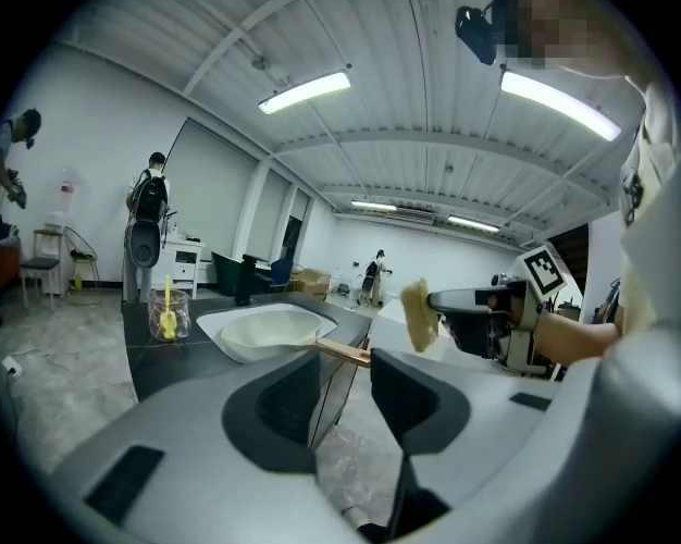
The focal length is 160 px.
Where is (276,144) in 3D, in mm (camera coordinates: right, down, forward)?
(-1217, -2415, 2531)

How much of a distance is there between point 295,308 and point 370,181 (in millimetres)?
3421

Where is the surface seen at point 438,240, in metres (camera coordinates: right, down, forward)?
(2.570, -0.813, 3.855)

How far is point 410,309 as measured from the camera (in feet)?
0.751

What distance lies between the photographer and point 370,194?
11.516 ft

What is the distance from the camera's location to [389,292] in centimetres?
411.6

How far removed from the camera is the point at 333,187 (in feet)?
12.874

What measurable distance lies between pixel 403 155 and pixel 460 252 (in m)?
2.891

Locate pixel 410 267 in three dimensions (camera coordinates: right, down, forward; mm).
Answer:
(1839, -128, 4091)

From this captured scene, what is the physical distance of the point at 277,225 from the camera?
3704 millimetres

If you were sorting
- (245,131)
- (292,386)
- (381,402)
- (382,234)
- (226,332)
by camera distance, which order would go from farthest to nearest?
1. (382,234)
2. (245,131)
3. (226,332)
4. (381,402)
5. (292,386)

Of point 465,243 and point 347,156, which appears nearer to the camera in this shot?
point 347,156

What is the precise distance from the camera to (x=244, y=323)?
517 mm

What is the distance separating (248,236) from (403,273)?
3.734 meters

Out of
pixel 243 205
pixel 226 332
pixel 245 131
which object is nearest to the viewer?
pixel 226 332

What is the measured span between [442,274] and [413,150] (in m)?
2.987

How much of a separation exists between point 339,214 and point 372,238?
4.014 feet

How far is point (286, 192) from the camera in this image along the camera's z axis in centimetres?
365.3

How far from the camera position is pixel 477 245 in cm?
345.3

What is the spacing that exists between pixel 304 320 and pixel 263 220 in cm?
339.2

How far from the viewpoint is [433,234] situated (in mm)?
3922

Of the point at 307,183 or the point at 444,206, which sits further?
the point at 307,183
